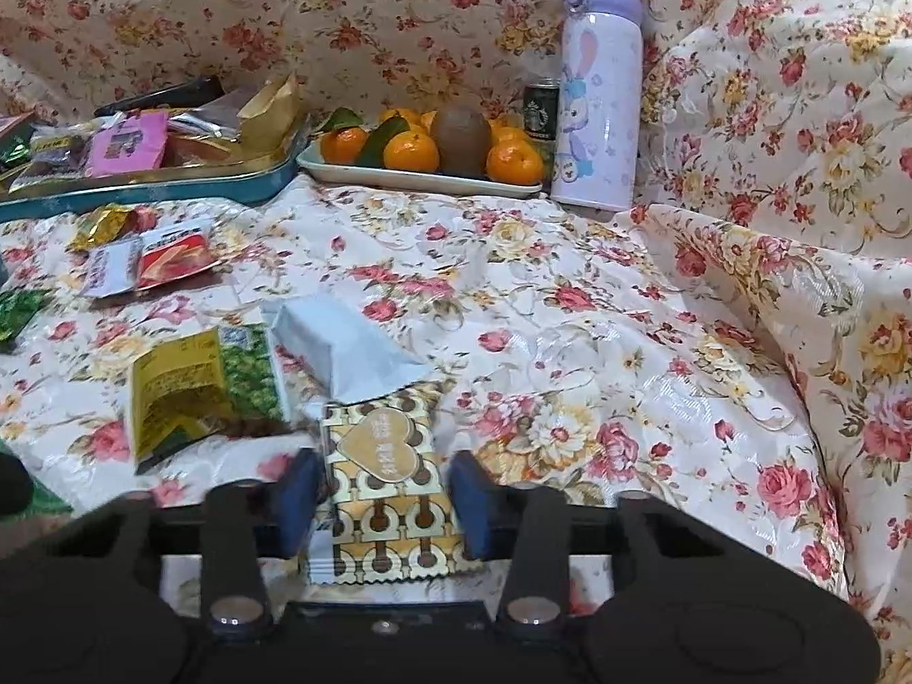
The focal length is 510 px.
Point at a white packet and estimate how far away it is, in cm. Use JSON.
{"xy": [343, 350], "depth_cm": 18.0}
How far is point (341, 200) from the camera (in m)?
0.342
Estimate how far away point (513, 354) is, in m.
0.220
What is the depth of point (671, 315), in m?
0.249
